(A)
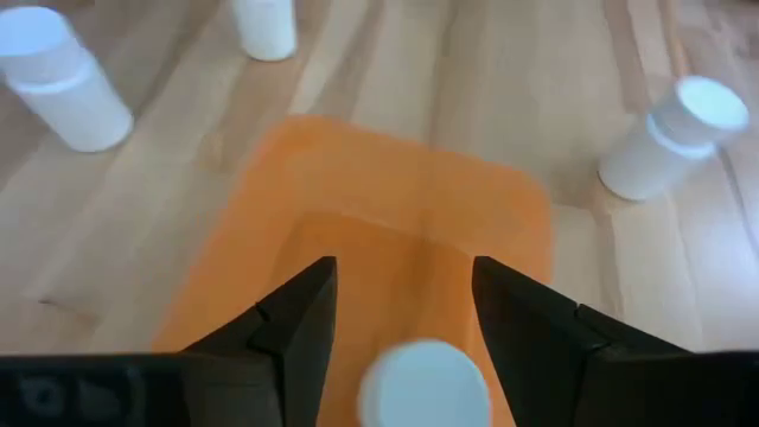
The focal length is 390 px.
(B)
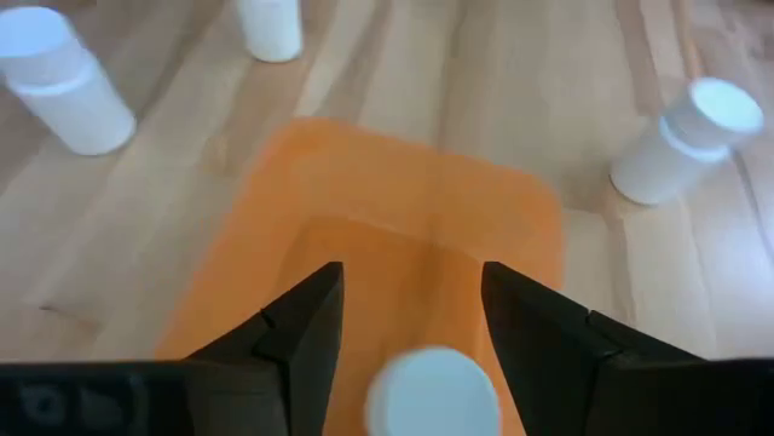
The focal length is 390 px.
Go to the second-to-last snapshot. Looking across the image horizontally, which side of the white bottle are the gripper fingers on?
right
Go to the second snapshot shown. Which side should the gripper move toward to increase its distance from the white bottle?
right
